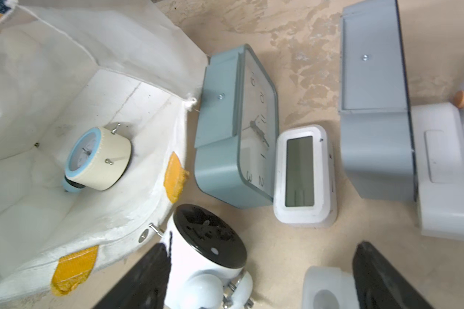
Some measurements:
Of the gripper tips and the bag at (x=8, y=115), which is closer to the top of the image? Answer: The bag at (x=8, y=115) is nearer the top of the image than the gripper tips.
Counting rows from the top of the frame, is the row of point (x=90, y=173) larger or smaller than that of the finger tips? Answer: The row number is smaller for point (x=90, y=173).
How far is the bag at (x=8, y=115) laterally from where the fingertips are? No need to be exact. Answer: Roughly 299 mm to the left.
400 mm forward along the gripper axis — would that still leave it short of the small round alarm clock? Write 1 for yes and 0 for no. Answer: 0
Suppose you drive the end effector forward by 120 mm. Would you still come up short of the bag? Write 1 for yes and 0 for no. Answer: 1
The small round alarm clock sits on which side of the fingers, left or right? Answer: Left, I think.
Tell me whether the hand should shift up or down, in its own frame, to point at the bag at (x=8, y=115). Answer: Go down.
